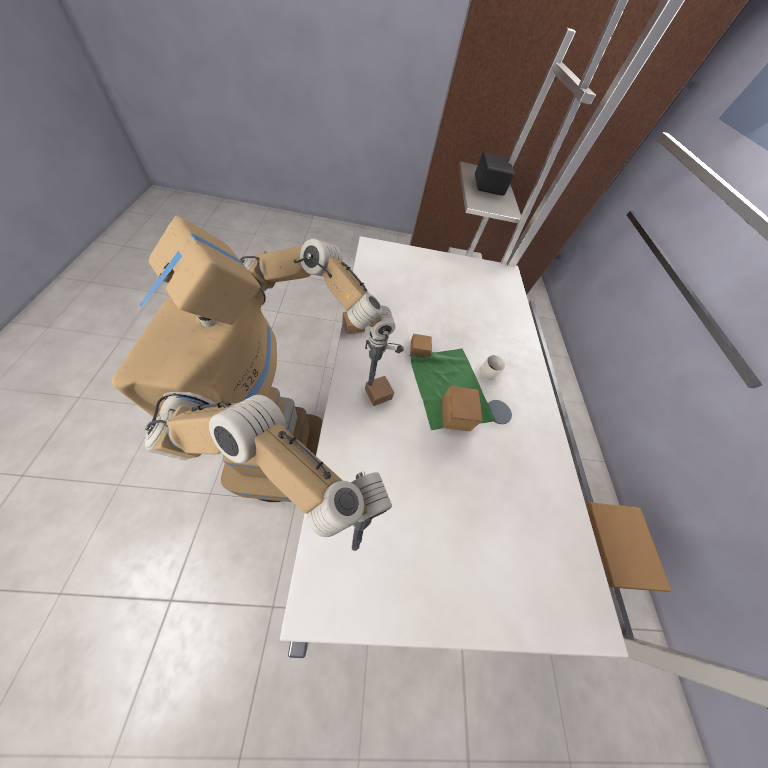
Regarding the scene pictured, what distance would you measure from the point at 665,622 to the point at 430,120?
4.002 m

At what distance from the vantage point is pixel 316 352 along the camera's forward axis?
2274mm

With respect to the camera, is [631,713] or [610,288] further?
[610,288]

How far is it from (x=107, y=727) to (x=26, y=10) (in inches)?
164.12

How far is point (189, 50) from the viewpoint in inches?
86.85

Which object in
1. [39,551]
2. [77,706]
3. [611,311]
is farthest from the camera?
[611,311]

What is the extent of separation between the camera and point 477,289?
1.648 m

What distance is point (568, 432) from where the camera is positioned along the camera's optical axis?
5.115 feet

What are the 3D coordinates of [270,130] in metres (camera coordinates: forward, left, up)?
(2.597, 1.054, 2.354)

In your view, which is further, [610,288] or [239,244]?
[239,244]

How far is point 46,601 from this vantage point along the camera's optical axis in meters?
1.323

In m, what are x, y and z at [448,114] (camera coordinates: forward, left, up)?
(1.818, -0.419, 1.752)

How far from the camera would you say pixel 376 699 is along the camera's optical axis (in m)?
1.324

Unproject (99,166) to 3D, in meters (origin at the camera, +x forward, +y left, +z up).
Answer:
(2.477, 2.520, 1.927)

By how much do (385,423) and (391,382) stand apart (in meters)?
0.197

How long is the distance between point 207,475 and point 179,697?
96.4 centimetres

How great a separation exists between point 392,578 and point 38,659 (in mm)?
1700

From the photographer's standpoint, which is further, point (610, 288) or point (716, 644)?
point (610, 288)

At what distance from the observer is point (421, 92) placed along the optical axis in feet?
7.597

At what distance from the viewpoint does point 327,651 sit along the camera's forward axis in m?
1.382

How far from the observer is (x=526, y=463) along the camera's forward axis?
1130 millimetres

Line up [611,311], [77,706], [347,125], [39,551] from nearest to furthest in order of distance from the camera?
[77,706] → [39,551] → [611,311] → [347,125]

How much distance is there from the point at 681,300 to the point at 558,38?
1674 millimetres
